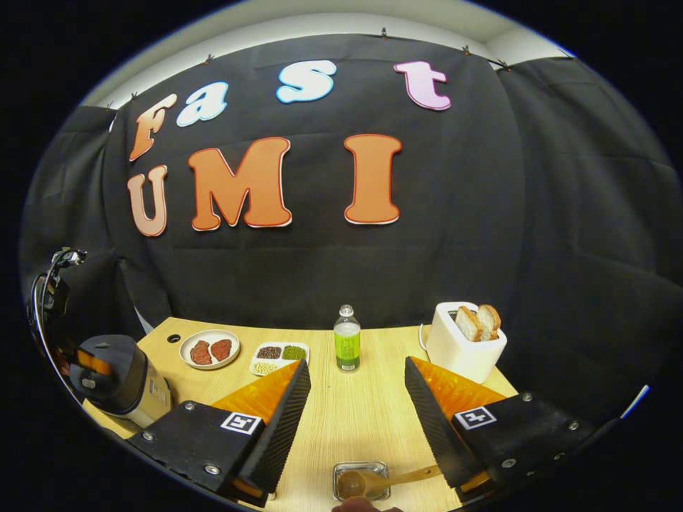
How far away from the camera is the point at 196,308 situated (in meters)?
0.80

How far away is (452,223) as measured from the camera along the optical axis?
687 millimetres

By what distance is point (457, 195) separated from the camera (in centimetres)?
66.0

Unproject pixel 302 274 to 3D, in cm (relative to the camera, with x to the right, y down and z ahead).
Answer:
(-13.2, 7.1, 74.8)

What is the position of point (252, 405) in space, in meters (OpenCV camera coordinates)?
(-0.044, 0.082, 0.081)

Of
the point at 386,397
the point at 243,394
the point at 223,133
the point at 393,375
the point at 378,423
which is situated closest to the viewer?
the point at 243,394

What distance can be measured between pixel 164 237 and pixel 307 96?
2.630 ft

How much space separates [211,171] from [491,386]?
1098 millimetres

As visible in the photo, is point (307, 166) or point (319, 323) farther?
point (319, 323)

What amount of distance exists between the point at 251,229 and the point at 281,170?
23.5 centimetres

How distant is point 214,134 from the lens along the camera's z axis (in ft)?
1.94

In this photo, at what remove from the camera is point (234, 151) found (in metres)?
0.61

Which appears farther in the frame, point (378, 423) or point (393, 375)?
point (393, 375)

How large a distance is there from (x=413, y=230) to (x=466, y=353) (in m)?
0.46

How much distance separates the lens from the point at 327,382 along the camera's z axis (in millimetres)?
490

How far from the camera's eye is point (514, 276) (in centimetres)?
70.9

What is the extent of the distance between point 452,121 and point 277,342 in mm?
1027

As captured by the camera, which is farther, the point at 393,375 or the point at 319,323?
the point at 319,323

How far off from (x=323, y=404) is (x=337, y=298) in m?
0.42

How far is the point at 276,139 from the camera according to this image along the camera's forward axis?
601 mm

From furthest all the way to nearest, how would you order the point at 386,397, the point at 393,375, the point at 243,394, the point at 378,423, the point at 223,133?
the point at 223,133
the point at 393,375
the point at 386,397
the point at 378,423
the point at 243,394

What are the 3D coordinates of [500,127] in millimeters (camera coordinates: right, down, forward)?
(599, -568, 567)

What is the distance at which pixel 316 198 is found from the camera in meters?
0.67
